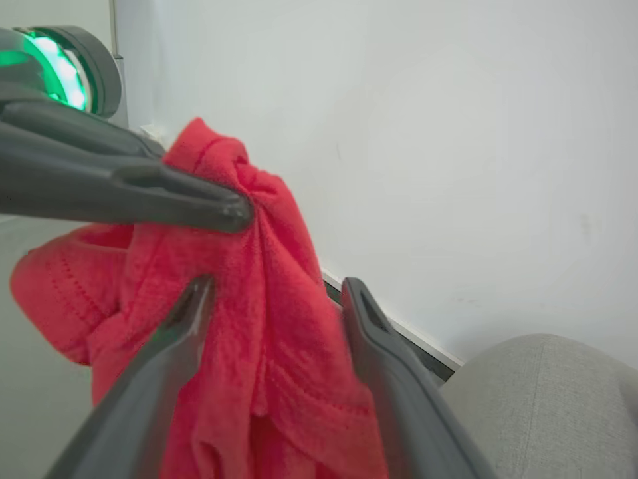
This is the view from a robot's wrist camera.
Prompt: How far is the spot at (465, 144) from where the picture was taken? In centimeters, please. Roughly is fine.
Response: 56

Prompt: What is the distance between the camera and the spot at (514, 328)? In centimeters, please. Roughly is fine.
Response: 63

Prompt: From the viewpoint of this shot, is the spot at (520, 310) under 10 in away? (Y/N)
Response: N

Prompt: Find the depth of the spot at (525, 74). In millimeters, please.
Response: 492

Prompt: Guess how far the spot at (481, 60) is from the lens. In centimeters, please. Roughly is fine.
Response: 51

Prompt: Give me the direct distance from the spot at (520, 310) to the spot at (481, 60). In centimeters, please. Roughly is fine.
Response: 42

